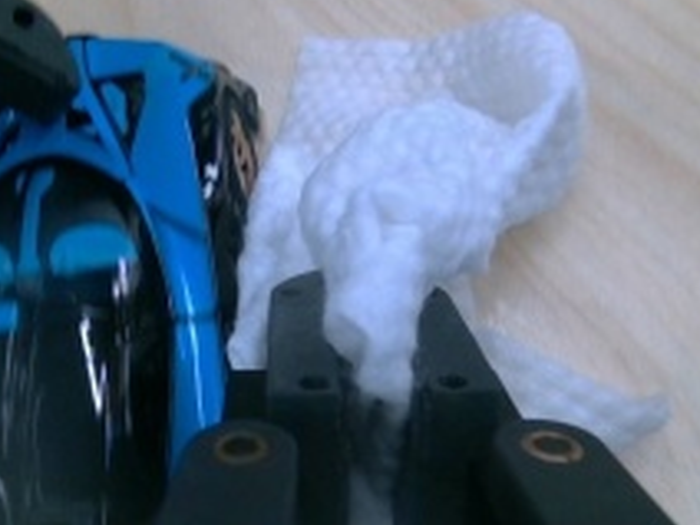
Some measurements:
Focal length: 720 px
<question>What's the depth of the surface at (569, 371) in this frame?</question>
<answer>Approximately 10.7 centimetres.</answer>
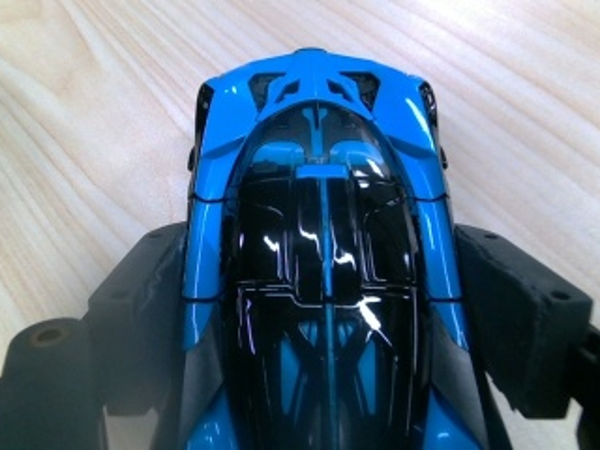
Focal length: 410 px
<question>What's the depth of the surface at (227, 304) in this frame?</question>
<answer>Approximately 7.3 centimetres.</answer>
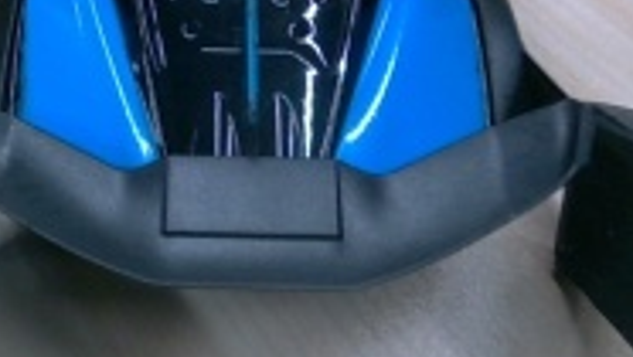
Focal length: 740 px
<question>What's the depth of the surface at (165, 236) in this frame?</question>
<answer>Approximately 6.2 centimetres.</answer>
